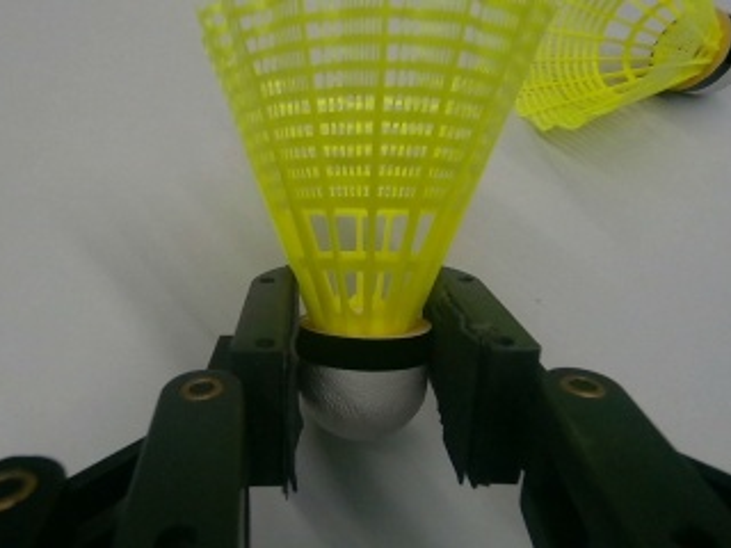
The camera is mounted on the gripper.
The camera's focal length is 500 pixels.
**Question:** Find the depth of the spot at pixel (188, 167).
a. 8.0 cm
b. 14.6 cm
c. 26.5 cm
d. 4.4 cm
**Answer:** b

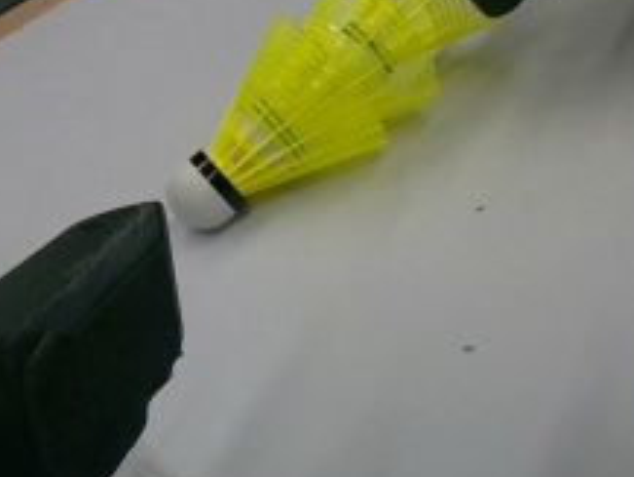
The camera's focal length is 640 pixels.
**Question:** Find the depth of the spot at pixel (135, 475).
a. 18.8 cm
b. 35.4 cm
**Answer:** a

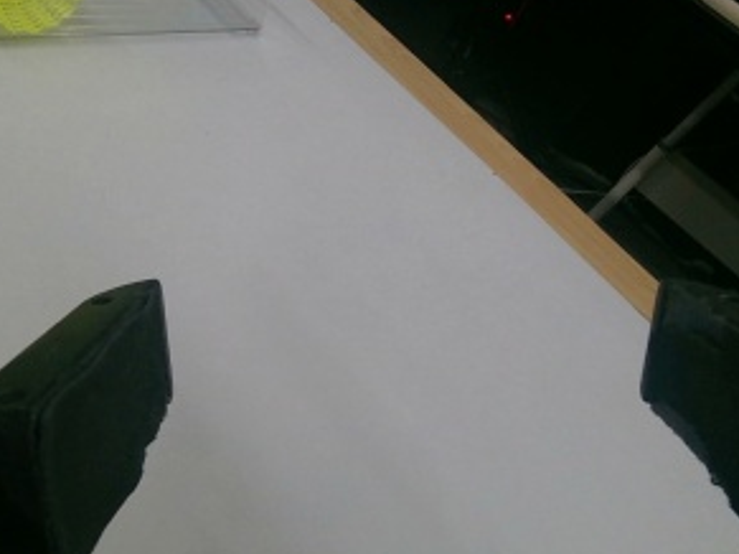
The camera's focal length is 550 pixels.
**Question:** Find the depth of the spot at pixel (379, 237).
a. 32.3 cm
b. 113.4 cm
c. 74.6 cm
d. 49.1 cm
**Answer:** a

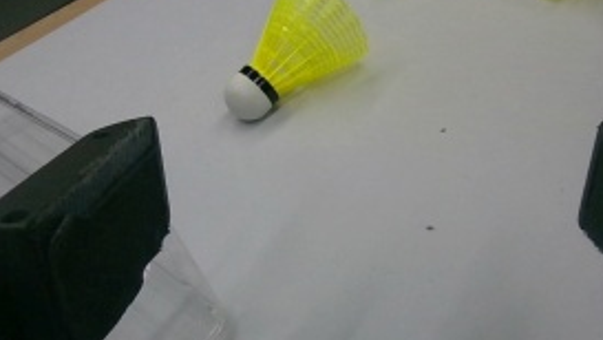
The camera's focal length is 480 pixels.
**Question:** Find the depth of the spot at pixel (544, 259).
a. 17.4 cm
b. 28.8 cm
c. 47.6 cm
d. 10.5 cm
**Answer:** a

